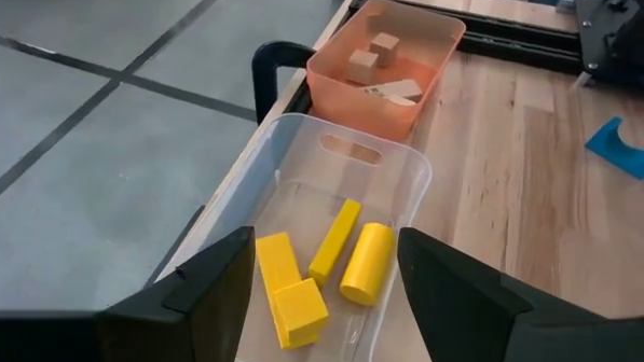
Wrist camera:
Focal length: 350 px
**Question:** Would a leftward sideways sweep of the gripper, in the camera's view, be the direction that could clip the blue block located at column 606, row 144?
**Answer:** no

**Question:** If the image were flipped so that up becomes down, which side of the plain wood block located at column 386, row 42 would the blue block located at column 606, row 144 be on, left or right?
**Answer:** right

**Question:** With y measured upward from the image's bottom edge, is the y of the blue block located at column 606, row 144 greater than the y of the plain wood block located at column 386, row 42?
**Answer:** no

